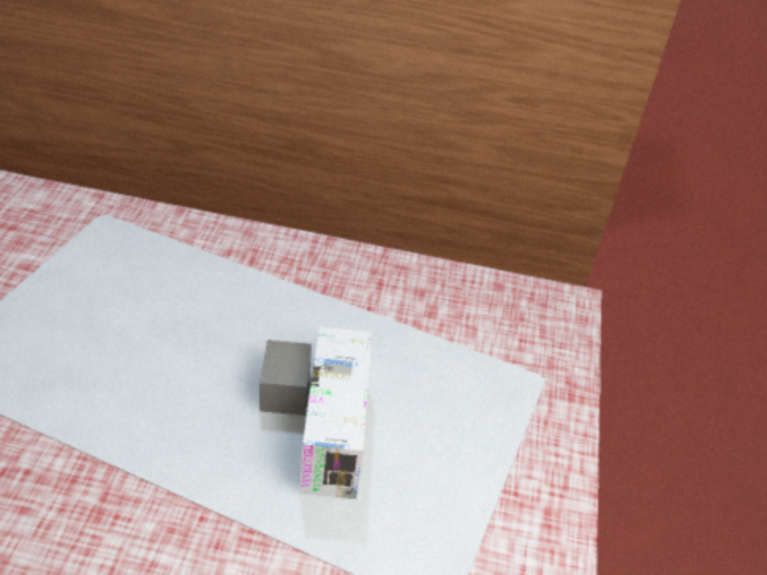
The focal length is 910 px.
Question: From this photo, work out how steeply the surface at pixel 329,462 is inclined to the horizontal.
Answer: 90 deg

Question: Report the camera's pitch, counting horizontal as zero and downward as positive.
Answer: 42 deg

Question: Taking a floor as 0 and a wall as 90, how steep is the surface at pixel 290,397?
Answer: 90 deg

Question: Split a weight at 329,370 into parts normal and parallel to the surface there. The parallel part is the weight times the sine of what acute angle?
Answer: 0 deg

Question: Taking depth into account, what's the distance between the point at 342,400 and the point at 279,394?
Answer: 10cm

